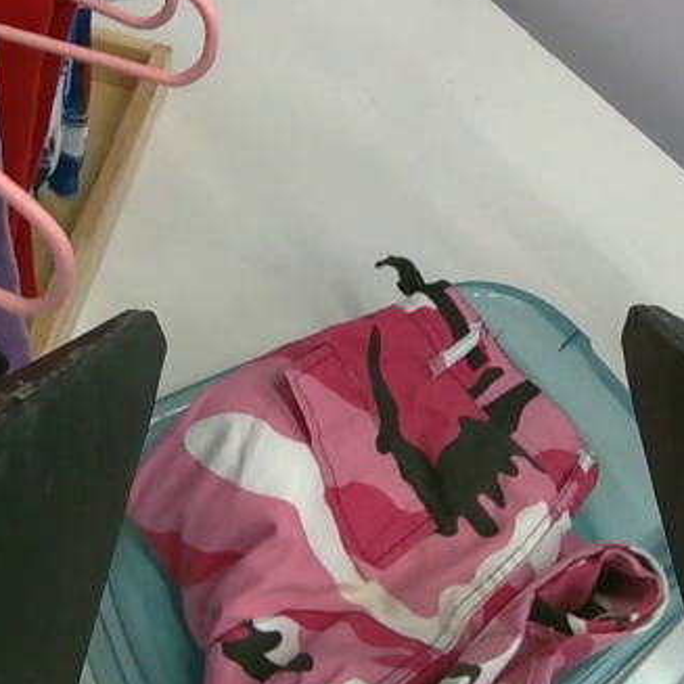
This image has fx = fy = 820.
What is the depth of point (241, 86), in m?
0.805
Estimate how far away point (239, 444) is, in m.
0.451
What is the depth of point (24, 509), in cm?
9.6
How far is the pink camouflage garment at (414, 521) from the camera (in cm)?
49.3
